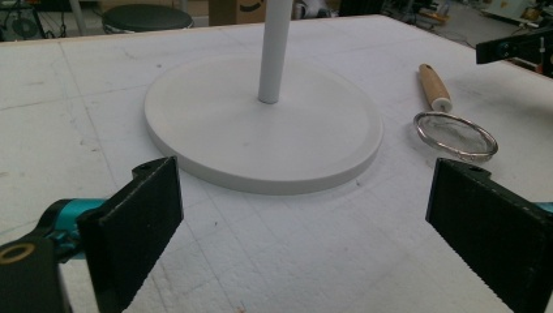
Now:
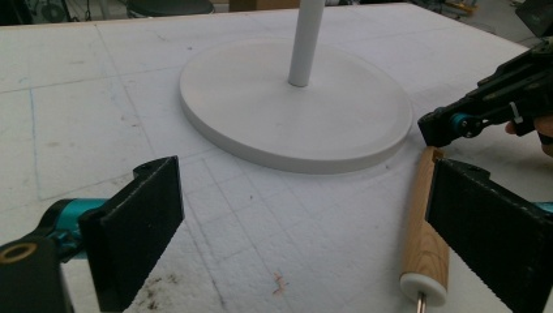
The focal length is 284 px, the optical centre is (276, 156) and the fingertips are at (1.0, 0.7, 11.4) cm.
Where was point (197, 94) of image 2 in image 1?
[163, 114]
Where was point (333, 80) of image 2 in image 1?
[304, 95]
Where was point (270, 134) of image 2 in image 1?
[237, 156]
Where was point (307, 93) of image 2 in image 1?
[277, 110]
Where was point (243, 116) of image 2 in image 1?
[209, 137]
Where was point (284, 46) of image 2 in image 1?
[254, 61]
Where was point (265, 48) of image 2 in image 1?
[236, 64]
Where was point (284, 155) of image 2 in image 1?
[251, 177]
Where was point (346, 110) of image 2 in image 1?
[316, 126]
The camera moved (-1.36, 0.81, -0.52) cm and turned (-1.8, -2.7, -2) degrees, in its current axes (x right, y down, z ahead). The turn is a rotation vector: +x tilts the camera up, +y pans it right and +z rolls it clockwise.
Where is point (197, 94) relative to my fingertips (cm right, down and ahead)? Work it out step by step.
In image 1: (163, 114)
Lens distortion: small
Without the rotation = (163, 114) rotated by (1.8, 2.7, 2) degrees = (179, 102)
Shift in x = 179 - 197 = -18 px
Pixels from centre = 179 - 276 = -97 px
Depth = (focal length * move right - pixels from centre * move ahead) / shift = (284 * (-1.36) - (-97) * (-0.52)) / (-18) = (-386.24 - 50.44) / (-18) = -436.68 / (-18) = 24.3 cm
Right of the camera = (x - centre x) * depth / focal length = (197 - 276) * 24.3 / 284 = -6.8 cm
Down from the camera = (y - centre y) * depth / focal length = (94 - 156) * 24.3 / 284 = -5.3 cm
From the fingertips = (right, down, depth) - fingertips = (-6.8, -5.3, 24.3) - (1.0, 0.7, 11.4) = (-7.8, -6.0, 12.9) cm
Is that point where the fingertips would close? no
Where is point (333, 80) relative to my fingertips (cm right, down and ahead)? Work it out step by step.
In image 1: (304, 95)
Lens distortion: small
Without the rotation = (304, 95) rotated by (1.8, 2.7, 2) degrees = (320, 86)
Shift in x = 320 - 333 = -13 px
Pixels from centre = 320 - 276 = 44 px
Depth = (focal length * move right - pixels from centre * move ahead) / shift = (284 * (-1.36) - 44 * (-0.52)) / (-13) = (-386.24 - (-22.88)) / (-13) = -363.36 / (-13) = 28.0 cm
Right of the camera = (x - centre x) * depth / focal length = (333 - 276) * 28.0 / 284 = 5.6 cm
Down from the camera = (y - centre y) * depth / focal length = (80 - 156) * 28.0 / 284 = -7.5 cm
From the fingertips = (right, down, depth) - fingertips = (5.6, -7.5, 28.0) - (1.0, 0.7, 11.4) = (4.6, -8.2, 16.6) cm
Is that point where the fingertips would close? no
